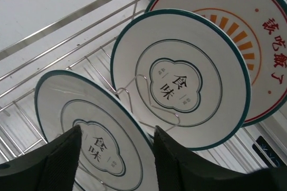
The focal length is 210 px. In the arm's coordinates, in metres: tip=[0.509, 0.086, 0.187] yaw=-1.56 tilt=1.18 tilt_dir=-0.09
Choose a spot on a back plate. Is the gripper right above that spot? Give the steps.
Back plate: at (265, 36)
Going straight down, the gripper lands at: (105, 139)
Gap right in the image ≈ 0.148 m
Gap up in the image ≈ 0.100 m
Image right, in the arm's axes = (cos(yaw), sin(yaw)) = (cos(-1.56), sin(-1.56)) = (0.011, -1.000)
Image up, in the arm's axes = (-sin(yaw), cos(yaw)) = (1.000, 0.011)
Move = gap right * image right + gap up * image up = 0.148 * (0.011, -1.000) + 0.100 * (1.000, 0.011) = (0.102, -0.147) m
New position = tip + move = (0.509, 0.086) + (0.102, -0.147) = (0.611, -0.061) m
Distance to move = sqrt(0.102^2 + (-0.147)^2) = 0.179 m
Lined up (within 0.02 m)? 0.179 >= 0.02, so no
